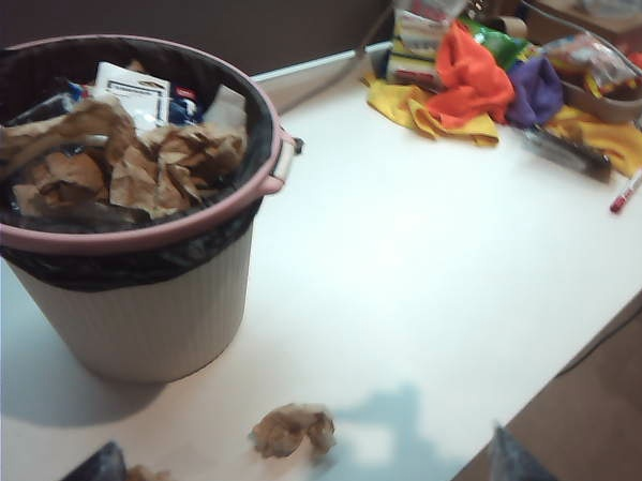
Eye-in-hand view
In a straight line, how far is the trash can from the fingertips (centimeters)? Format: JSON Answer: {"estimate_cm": 31.4}
